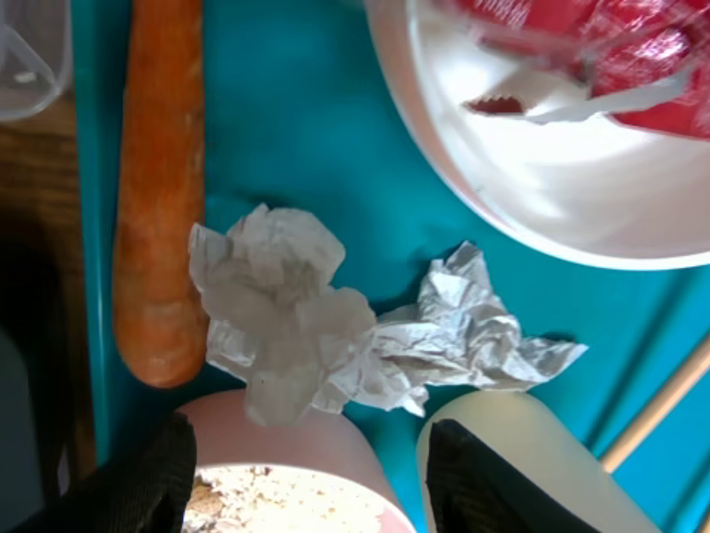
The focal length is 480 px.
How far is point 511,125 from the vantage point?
0.143 metres

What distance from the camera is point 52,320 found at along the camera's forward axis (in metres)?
0.146

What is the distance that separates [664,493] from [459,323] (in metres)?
0.169

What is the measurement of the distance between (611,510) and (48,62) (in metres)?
0.199

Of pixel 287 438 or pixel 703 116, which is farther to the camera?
pixel 287 438

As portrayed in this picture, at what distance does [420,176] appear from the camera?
15.2cm

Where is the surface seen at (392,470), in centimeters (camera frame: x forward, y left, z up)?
(21.2, -1.6, -8.9)

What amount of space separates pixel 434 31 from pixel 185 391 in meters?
0.145

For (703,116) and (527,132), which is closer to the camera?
(703,116)

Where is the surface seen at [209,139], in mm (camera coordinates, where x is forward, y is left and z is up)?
(138, 43, 37)

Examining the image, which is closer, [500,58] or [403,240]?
[500,58]

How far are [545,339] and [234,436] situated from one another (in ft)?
0.388

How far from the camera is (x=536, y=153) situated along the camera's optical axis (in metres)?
0.148

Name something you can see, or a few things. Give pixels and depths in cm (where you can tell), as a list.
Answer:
- orange carrot [160,193]: 12.1 cm
- white plate [579,193]: 14.6 cm
- red wrapper [608,59]
- small white cup [534,474]
- crumpled white napkin [327,320]

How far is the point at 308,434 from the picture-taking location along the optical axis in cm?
15.9

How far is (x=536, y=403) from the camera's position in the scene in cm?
19.2

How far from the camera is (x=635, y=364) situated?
200mm

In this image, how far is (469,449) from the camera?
80 millimetres
